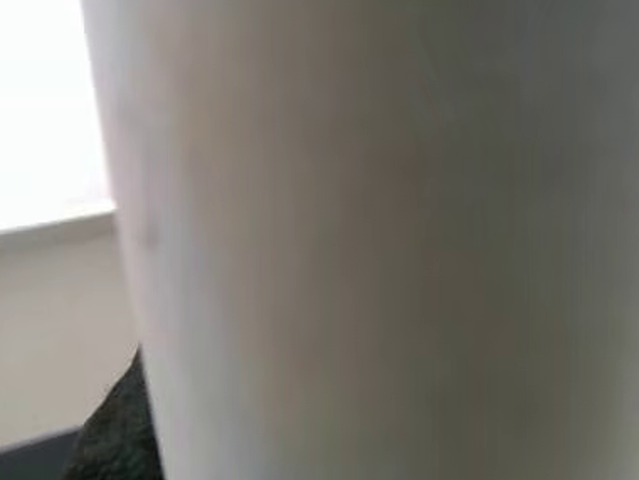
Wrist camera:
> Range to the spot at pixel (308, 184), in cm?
The range from the camera to the spot at pixel (308, 184) is 4.6cm.
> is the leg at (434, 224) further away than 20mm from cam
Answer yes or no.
yes
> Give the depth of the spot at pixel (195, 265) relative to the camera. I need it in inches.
Measured from the camera, the spot at pixel (195, 265) is 2.1in away.
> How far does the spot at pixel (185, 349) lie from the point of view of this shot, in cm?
The spot at pixel (185, 349) lies at roughly 5.8cm from the camera.
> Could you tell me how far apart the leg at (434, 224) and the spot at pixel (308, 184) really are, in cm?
A straight line from the leg at (434, 224) to the spot at pixel (308, 184) would be 0.9cm long.
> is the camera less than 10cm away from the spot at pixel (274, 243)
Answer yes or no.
yes
